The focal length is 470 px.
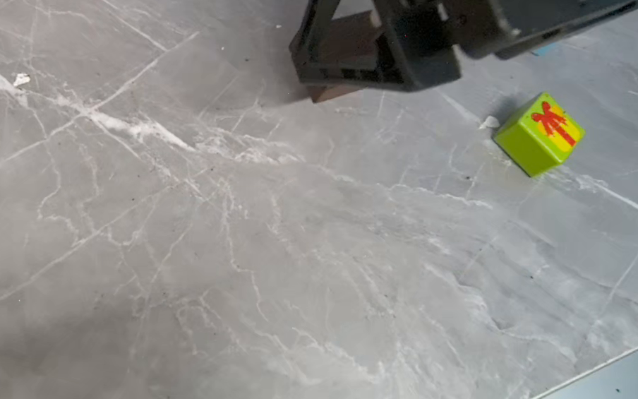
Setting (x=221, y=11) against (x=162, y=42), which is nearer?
(x=162, y=42)

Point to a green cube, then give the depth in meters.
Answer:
[538,133], 0.276 meters

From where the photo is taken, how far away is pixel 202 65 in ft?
0.766

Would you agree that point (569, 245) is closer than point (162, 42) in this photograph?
No

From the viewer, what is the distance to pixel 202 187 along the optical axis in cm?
21.3

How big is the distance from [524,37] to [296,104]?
0.421 feet

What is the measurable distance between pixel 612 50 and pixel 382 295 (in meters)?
0.235

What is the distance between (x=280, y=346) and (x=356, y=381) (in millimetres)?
35

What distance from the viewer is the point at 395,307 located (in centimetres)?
23.4

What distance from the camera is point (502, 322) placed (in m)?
0.255

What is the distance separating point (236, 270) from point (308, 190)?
0.053 metres

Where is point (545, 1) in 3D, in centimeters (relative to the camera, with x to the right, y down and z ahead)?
(5.6, -4.9, 14.1)

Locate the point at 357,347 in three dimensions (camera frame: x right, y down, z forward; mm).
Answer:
(14, 60, 220)

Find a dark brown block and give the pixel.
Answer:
[342, 54]

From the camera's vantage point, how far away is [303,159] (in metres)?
0.239

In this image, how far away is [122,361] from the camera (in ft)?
0.582

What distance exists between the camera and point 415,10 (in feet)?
0.491

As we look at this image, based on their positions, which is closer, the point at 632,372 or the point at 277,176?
the point at 277,176

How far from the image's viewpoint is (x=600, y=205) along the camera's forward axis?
0.304 metres
